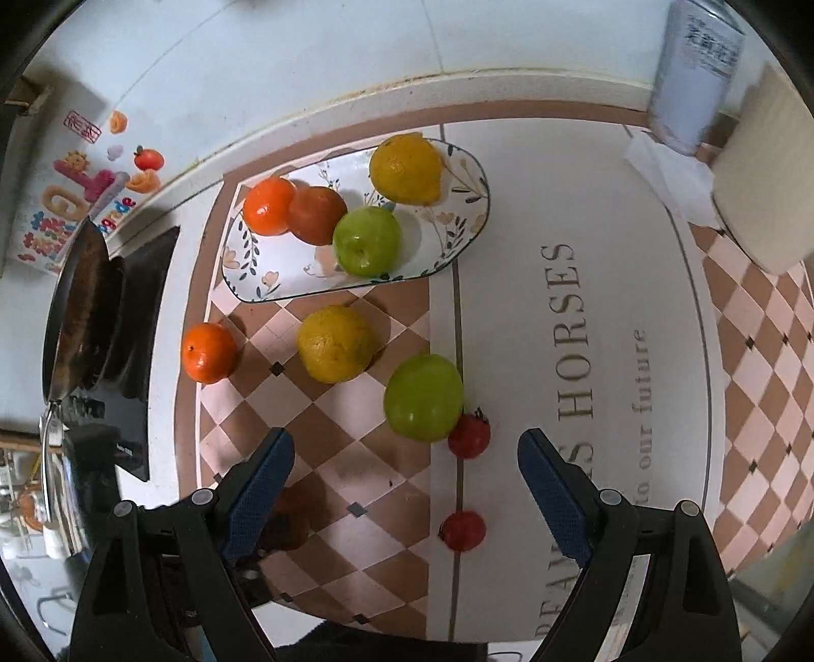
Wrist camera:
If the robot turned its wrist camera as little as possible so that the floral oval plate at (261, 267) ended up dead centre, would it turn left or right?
Left

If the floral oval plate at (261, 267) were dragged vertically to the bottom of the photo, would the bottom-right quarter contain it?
No

